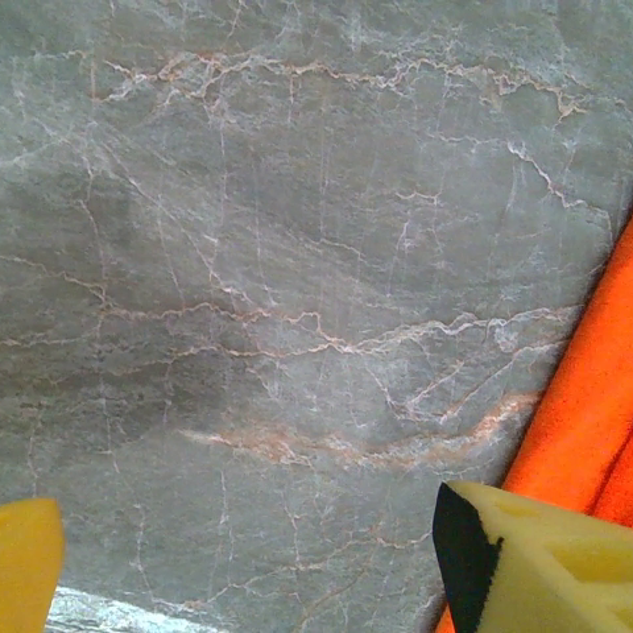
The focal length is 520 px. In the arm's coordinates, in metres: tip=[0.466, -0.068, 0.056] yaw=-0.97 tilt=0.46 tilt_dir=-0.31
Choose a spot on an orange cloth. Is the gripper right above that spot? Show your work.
Orange cloth: pixel (594, 451)
Spot straight below the gripper: (189, 430)
Offset right in the image ≈ 0.135 m
Offset up in the image ≈ -0.026 m
Image right, in the arm's axes = (cos(yaw), sin(yaw)) = (cos(-0.97), sin(-0.97)) = (0.565, -0.825)
Image up, in the arm's axes = (-sin(yaw), cos(yaw)) = (0.825, 0.565)
Move = offset right × image right + offset up × image up = 0.135 × (0.565, -0.825) + (-0.026) × (0.825, 0.565) = (0.055, -0.126) m
New position = tip + move = (0.466, -0.068) + (0.055, -0.126) = (0.521, -0.194) m
Length of the move = √(0.055² + (-0.126)²) = 0.137 m
Lined up (within 0.02 m)? 0.137 ≥ 0.02, so no
